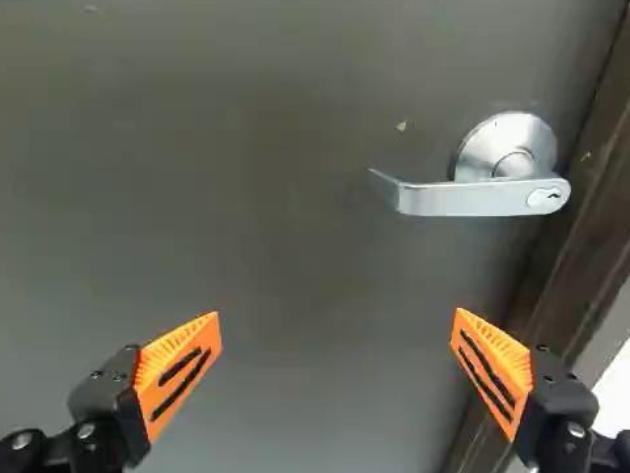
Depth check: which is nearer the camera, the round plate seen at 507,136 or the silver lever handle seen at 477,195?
silver lever handle

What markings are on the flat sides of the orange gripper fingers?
dark diagonal stripes

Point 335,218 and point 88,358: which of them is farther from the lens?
point 88,358

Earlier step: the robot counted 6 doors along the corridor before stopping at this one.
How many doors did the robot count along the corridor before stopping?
6 doors

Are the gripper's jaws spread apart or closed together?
spread apart

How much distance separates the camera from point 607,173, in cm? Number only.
23.1

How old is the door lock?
I can't tell the lock's age from this photo.

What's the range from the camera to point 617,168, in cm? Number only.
22.3

